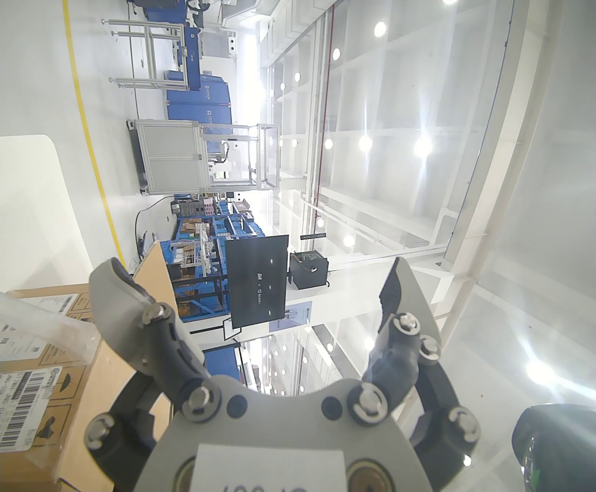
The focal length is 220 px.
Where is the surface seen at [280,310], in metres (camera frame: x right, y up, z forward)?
(-0.065, -0.787, 2.876)

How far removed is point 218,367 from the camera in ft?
9.697

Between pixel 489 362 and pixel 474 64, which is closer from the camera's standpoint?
pixel 474 64

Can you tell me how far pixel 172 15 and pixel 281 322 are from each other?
4791 millimetres

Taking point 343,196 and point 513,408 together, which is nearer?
point 513,408

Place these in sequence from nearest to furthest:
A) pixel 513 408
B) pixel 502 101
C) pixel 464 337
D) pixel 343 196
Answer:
1. pixel 502 101
2. pixel 513 408
3. pixel 464 337
4. pixel 343 196

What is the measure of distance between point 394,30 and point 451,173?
2.776m

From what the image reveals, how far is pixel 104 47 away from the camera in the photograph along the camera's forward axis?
1942mm

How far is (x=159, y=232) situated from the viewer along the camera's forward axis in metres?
3.387

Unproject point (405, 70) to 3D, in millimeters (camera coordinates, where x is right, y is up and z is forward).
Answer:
(2162, 3212, 3796)

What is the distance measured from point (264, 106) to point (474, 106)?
600.9cm

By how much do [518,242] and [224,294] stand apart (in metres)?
4.452

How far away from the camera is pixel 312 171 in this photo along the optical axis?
6.736 meters

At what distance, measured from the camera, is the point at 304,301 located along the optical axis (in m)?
3.312

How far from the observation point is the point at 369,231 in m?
5.335

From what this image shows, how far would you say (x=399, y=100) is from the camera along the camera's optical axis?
4.087 metres

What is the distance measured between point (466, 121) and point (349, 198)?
2.805 metres

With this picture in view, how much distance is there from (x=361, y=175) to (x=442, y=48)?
2.703 m

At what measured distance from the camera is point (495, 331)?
3698mm

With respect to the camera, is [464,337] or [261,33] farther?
[261,33]

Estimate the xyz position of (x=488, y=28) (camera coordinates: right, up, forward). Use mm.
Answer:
(2695, 2927, 2537)

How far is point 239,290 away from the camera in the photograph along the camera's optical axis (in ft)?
8.335

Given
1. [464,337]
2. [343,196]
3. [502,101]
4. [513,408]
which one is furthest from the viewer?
[343,196]
